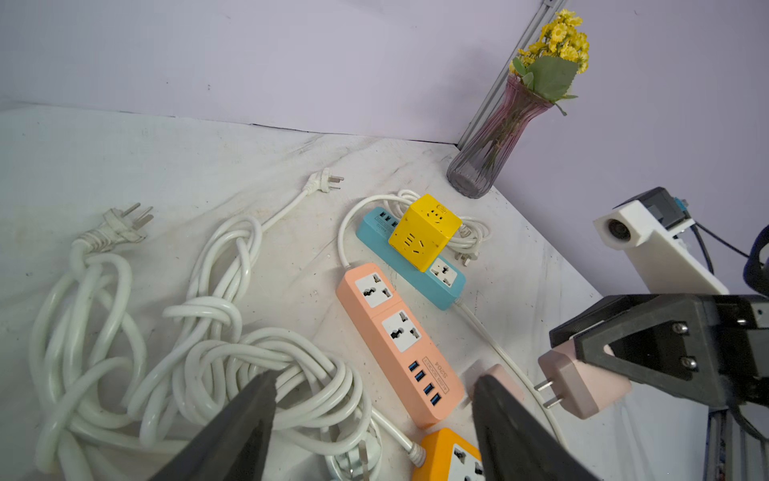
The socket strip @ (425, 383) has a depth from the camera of 24.9 cm.
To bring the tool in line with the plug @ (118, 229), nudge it left.
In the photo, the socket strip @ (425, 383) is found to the right of the gripper.
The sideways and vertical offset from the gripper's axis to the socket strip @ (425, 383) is 4.4 cm right and 13.8 cm down.
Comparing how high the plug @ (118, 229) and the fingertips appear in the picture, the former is higher.
